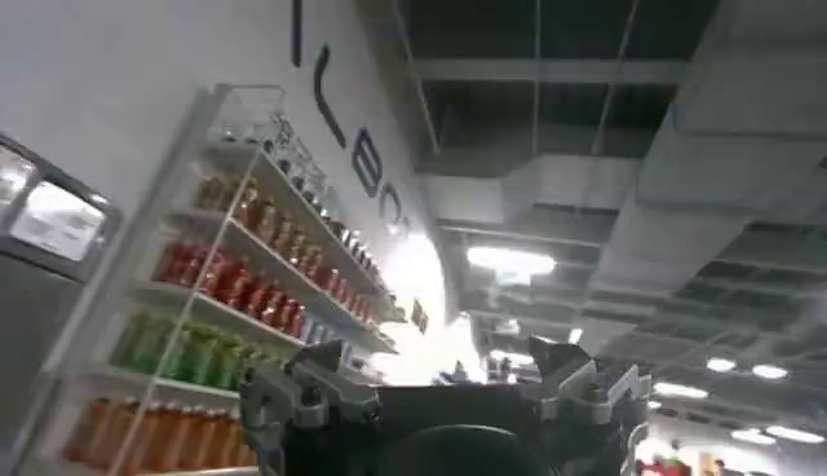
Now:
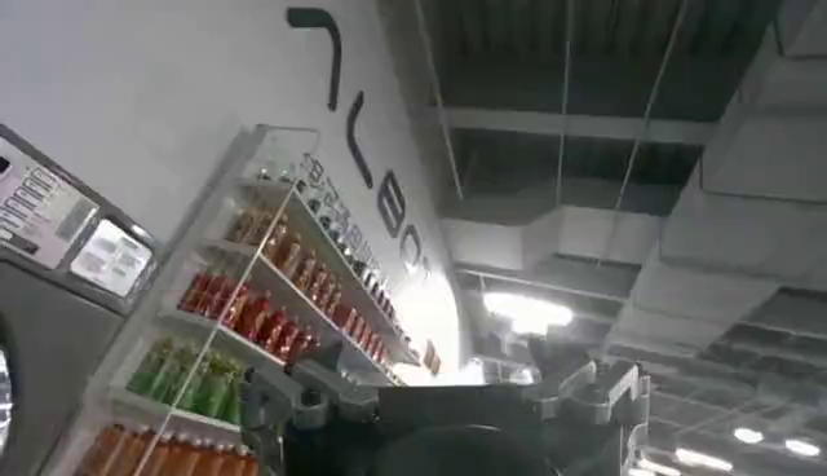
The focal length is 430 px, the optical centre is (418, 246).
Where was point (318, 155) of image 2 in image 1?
[286, 115]
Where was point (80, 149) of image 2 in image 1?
[21, 116]
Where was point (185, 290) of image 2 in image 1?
[157, 260]
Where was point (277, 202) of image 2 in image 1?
[244, 164]
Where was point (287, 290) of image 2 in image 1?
[264, 254]
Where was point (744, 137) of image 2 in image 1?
[717, 73]
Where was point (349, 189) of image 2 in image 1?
[321, 149]
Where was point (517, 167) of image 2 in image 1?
[493, 118]
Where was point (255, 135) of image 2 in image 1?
[216, 95]
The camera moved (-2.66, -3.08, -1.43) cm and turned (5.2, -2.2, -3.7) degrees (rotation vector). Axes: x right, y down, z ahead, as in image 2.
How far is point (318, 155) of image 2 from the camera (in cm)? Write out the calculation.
Same point in image 1: (286, 115)
Lens distortion: small
Corrected for the turn = (286, 115) rotated by (-5.2, 2.2, 3.7) degrees = (314, 150)
Parallax in y = 150 − 155 = -5 px, too small to triangulate
Depth by eye ≈ 260.1 cm
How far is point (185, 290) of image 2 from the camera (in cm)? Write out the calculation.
Same point in image 1: (157, 260)
Lens distortion: small
Corrected for the turn = (157, 260) rotated by (-5.2, 2.2, 3.7) degrees = (176, 282)
Parallax in x = 176 − 185 = -9 px, too small to triangulate
Depth by eye ≈ 172.3 cm
